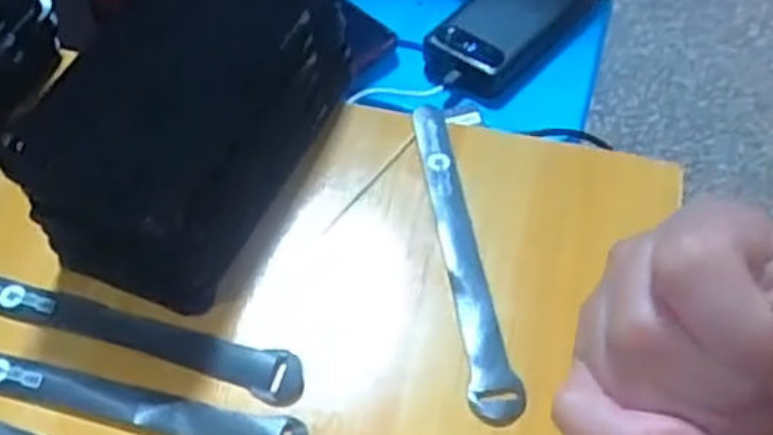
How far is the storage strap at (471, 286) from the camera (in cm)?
45.4
